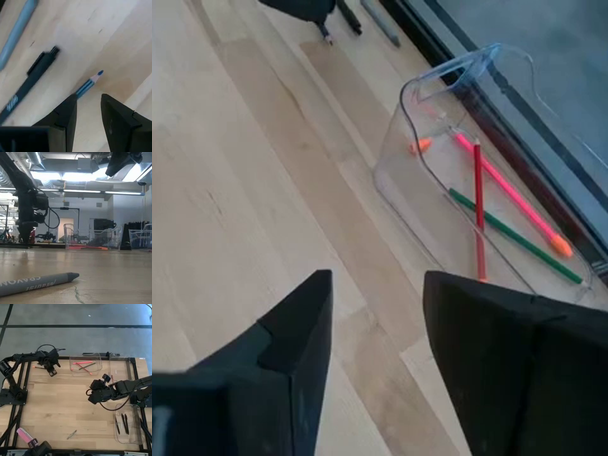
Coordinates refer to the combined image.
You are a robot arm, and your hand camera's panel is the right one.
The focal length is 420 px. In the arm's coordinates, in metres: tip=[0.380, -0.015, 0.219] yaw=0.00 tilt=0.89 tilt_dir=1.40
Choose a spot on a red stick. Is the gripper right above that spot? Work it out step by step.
Red stick: pixel (479, 207)
Where the gripper would land: (289, 399)
Offset right in the image ≈ 0.182 m
Offset up in the image ≈ 0.185 m
Image right, in the arm's axes = (cos(yaw), sin(yaw)) = (cos(0.00), sin(0.00)) = (1.000, 0.000)
Image up, in the arm's axes = (-sin(yaw), cos(yaw)) = (0.000, 1.000)
Move = offset right × image right + offset up × image up = 0.182 × (1.000, 0.000) + 0.185 × (0.000, 1.000) = (0.182, 0.185) m
Target = tip + move = (0.380, -0.015) + (0.182, 0.185) = (0.562, 0.170) m
Length of the move = √(0.182² + 0.185²) = 0.260 m
Lined up (within 0.02 m)? 0.260 ≥ 0.02, so no
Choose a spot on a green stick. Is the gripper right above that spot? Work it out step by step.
Green stick: pixel (515, 238)
Where the gripper would land: (289, 399)
Offset right in the image ≈ 0.221 m
Offset up in the image ≈ 0.157 m
Image right, in the arm's axes = (cos(yaw), sin(yaw)) = (cos(0.00), sin(0.00)) = (1.000, 0.000)
Image up, in the arm's axes = (-sin(yaw), cos(yaw)) = (0.000, 1.000)
Move = offset right × image right + offset up × image up = 0.221 × (1.000, 0.000) + 0.157 × (0.000, 1.000) = (0.221, 0.157) m
Target = tip + move = (0.380, -0.015) + (0.221, 0.157) = (0.601, 0.142) m
Length of the move = √(0.221² + 0.157²) = 0.271 m
Lined up (within 0.02 m)? 0.271 ≥ 0.02, so no
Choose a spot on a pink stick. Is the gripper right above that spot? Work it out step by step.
Pink stick: pixel (509, 192)
Where the gripper would land: (289, 399)
Offset right in the image ≈ 0.223 m
Offset up in the image ≈ 0.212 m
Image right, in the arm's axes = (cos(yaw), sin(yaw)) = (cos(0.00), sin(0.00)) = (1.000, 0.000)
Image up, in the arm's axes = (-sin(yaw), cos(yaw)) = (0.000, 1.000)
Move = offset right × image right + offset up × image up = 0.223 × (1.000, 0.000) + 0.212 × (0.000, 1.000) = (0.223, 0.212) m
Target = tip + move = (0.380, -0.015) + (0.223, 0.212) = (0.603, 0.197) m
Length of the move = √(0.223² + 0.212²) = 0.308 m
Lined up (within 0.02 m)? 0.308 ≥ 0.02, so no
